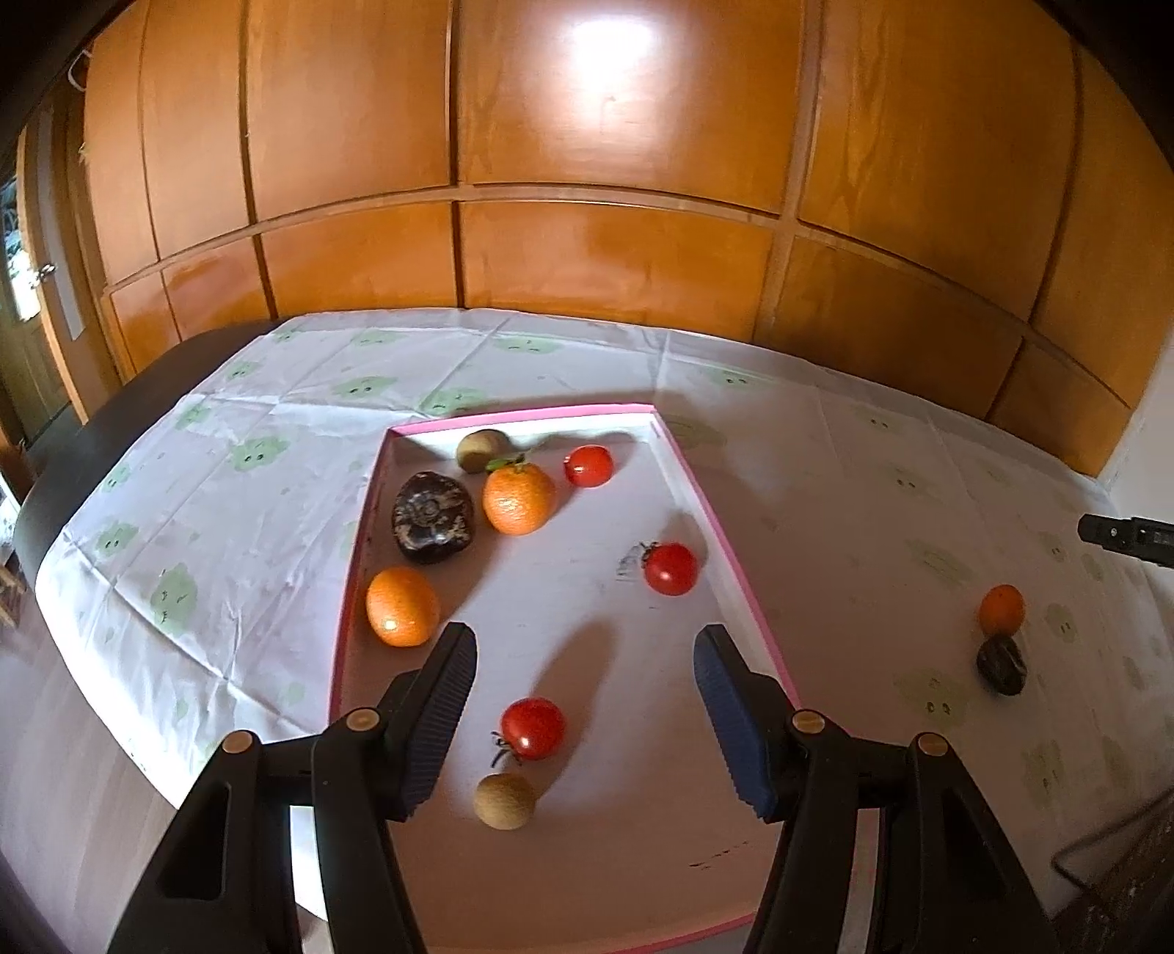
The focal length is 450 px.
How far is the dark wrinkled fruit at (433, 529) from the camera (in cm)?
24.7
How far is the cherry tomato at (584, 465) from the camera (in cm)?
28.5
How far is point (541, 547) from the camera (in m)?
0.26
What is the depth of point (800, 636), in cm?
22.3
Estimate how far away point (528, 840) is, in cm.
14.5
